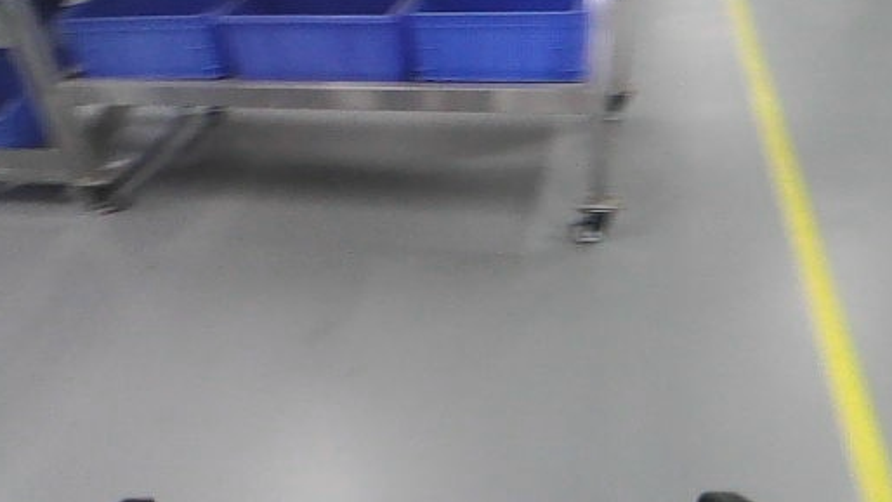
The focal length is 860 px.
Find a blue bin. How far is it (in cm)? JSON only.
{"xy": [483, 28], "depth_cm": 197.2}
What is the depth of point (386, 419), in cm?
167.0
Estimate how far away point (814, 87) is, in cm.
277.3
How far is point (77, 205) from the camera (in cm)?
252.4
